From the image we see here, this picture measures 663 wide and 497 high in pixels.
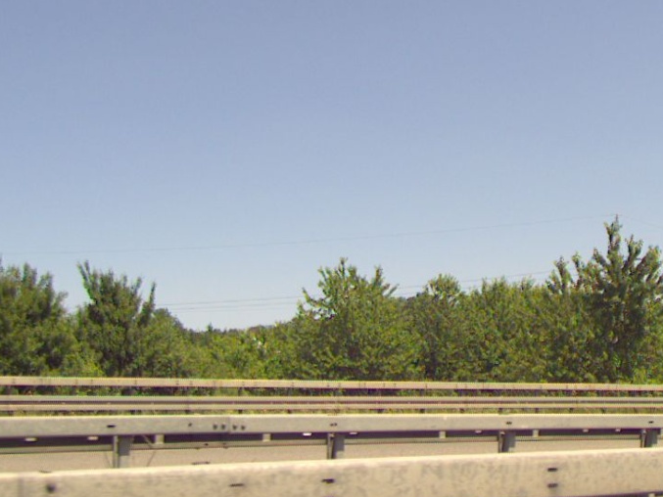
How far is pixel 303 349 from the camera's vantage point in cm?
4795

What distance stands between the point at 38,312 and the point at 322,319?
13368 mm

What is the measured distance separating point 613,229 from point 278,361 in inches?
831

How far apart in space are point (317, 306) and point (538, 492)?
46.0 metres

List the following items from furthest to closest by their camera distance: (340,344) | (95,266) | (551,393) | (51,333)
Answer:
1. (340,344)
2. (95,266)
3. (51,333)
4. (551,393)

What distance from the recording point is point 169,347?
145 ft

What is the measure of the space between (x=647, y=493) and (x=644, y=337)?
104 feet

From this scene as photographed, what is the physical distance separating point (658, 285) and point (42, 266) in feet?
89.0

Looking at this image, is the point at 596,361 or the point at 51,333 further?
the point at 51,333

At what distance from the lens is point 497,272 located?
52187 mm

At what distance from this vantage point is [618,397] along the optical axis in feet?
95.5

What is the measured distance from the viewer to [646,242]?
3328 centimetres

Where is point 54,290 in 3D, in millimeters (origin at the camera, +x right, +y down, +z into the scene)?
(-12394, 1905, 44338)

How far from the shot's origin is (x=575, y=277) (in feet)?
109

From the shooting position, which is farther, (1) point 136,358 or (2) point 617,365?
(1) point 136,358

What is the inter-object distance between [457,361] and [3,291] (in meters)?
23.1

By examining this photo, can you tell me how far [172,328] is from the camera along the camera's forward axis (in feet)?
148

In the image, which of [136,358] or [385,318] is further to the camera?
[385,318]

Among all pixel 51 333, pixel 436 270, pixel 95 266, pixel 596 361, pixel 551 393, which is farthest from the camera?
pixel 436 270

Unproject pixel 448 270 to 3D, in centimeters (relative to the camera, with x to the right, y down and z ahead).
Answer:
(626, 117, 5143)

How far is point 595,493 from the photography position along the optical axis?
3780 mm

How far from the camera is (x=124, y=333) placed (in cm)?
4273

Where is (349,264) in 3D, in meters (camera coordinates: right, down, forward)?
(0.93, 0.81, 48.92)
